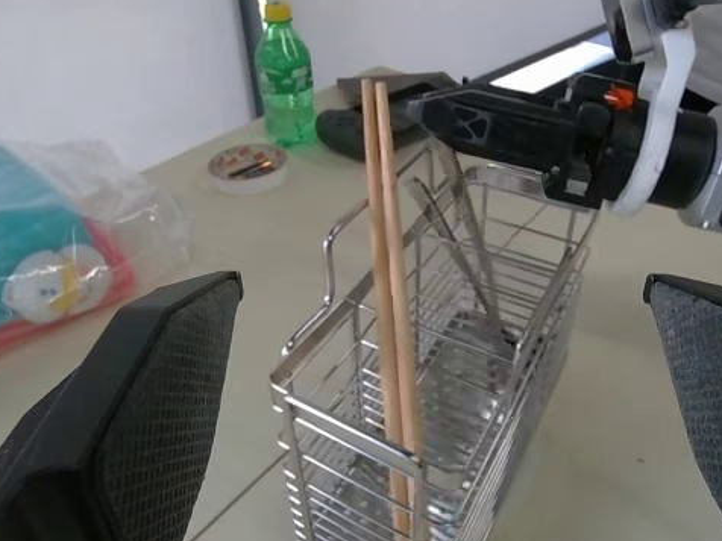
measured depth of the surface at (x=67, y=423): 2.5 inches
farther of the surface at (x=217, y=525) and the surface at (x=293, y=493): the surface at (x=217, y=525)
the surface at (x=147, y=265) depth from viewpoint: 20.3 inches
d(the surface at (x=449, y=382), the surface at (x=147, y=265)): 10.9 inches
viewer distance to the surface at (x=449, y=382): 15.6 inches
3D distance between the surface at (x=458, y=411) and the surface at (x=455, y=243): 5.3 inches
